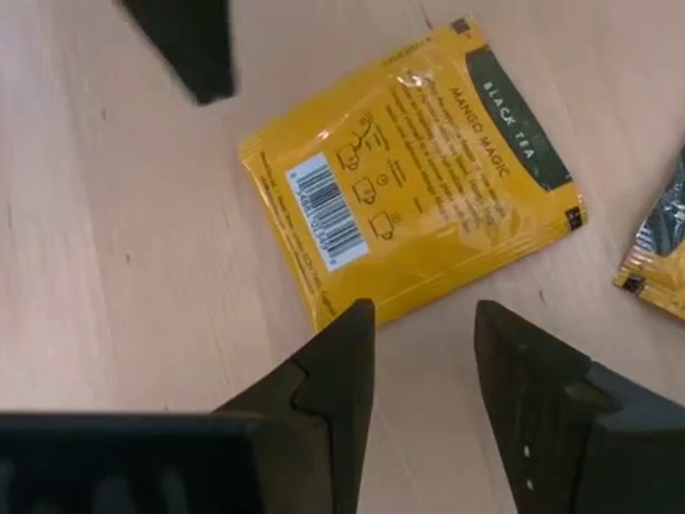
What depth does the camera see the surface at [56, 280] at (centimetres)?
14.5 centimetres
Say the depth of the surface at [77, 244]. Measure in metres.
0.145 metres
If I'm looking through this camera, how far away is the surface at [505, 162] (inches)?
4.4 inches
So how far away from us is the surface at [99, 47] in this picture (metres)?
0.152 metres
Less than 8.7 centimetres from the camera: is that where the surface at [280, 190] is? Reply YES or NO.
NO
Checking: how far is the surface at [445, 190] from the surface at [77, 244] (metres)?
0.110 metres
